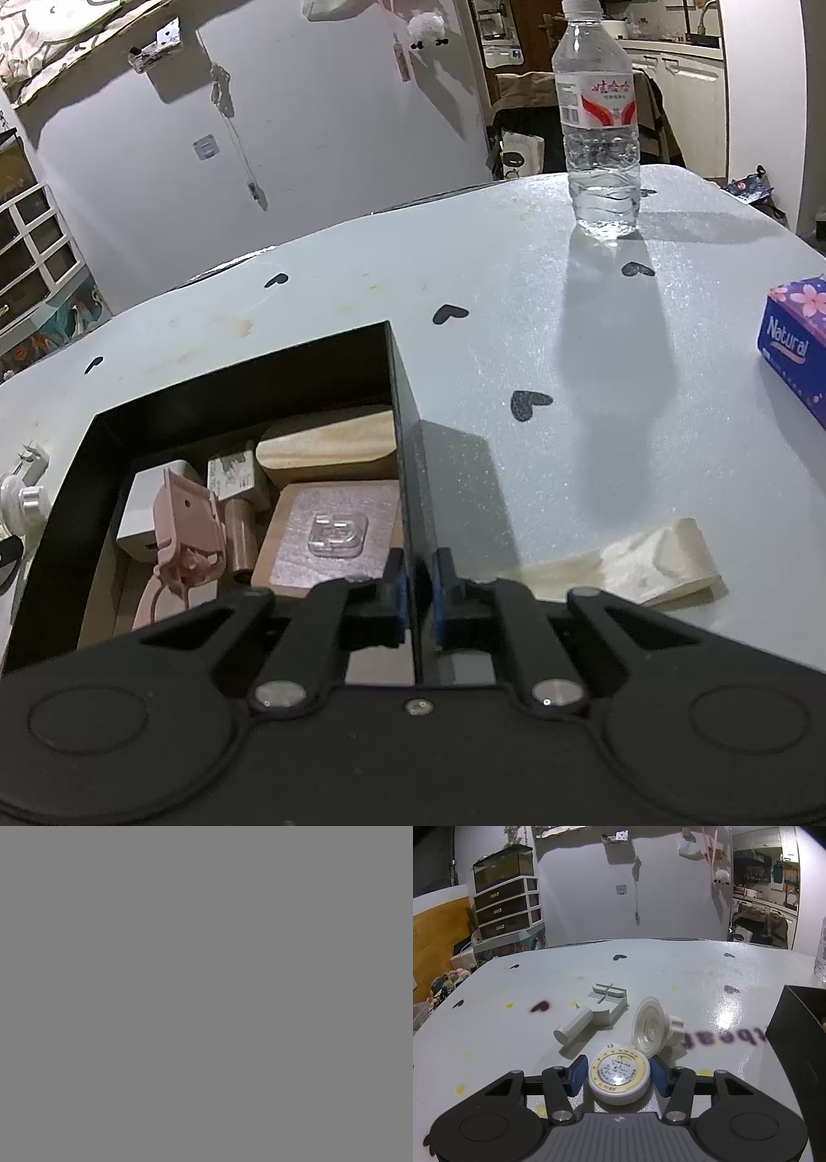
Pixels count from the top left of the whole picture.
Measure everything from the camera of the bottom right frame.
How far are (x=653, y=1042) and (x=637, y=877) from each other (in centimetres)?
101.3

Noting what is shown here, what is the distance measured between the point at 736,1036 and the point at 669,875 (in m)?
1.006

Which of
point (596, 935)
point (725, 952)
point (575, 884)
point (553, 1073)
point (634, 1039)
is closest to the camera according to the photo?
point (553, 1073)

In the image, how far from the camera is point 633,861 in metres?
0.779

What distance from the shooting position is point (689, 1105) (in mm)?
66

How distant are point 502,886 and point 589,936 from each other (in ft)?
1.917

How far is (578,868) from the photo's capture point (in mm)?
804

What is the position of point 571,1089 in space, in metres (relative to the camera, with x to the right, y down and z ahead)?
(-0.025, 0.040, 0.097)

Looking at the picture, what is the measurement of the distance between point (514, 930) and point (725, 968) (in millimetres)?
933

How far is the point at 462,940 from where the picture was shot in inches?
33.21

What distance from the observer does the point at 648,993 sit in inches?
10.54

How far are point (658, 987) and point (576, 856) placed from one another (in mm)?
982

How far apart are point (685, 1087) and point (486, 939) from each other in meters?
1.136

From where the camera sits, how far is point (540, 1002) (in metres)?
0.267

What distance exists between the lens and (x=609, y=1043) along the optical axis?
197 millimetres

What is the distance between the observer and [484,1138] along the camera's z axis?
1.57 inches

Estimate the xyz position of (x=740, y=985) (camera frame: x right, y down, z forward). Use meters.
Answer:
(0.203, -0.049, 0.274)

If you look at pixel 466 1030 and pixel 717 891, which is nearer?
pixel 466 1030

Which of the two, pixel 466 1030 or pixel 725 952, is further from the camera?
pixel 725 952

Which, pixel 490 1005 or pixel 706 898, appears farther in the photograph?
pixel 706 898

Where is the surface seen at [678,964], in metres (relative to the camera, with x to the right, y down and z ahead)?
(0.112, -0.096, 0.343)

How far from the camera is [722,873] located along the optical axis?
2.403ft

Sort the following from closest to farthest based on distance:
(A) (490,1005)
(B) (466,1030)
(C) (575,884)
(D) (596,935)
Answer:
(B) (466,1030), (A) (490,1005), (C) (575,884), (D) (596,935)
